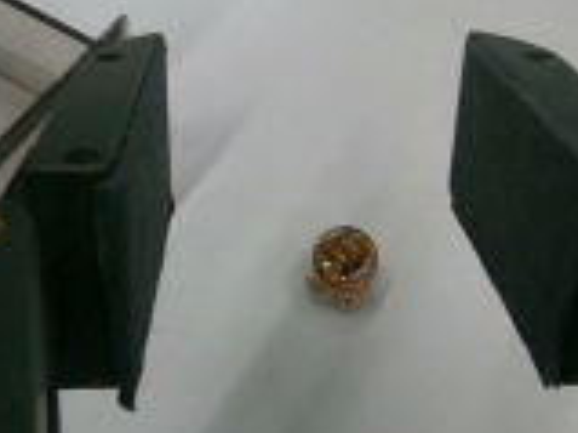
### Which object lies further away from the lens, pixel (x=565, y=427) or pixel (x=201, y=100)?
pixel (x=201, y=100)

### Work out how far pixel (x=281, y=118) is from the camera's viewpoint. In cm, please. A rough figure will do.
15

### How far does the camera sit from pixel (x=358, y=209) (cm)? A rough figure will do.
14

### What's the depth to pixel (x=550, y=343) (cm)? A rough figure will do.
8

